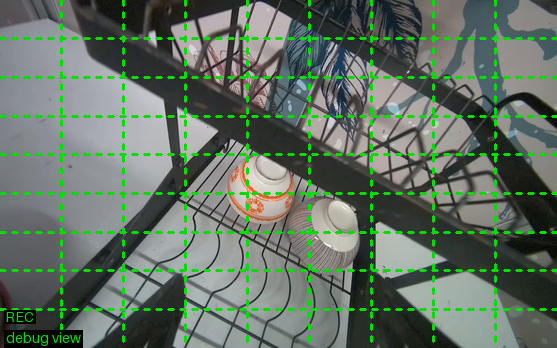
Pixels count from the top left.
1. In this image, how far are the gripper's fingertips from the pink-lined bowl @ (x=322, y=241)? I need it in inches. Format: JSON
{"answer_in": 7.1}
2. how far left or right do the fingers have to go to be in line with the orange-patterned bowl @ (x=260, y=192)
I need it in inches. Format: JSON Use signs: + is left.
{"left_in": 0.9}
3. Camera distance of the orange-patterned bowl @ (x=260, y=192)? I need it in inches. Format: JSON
{"answer_in": 10.6}
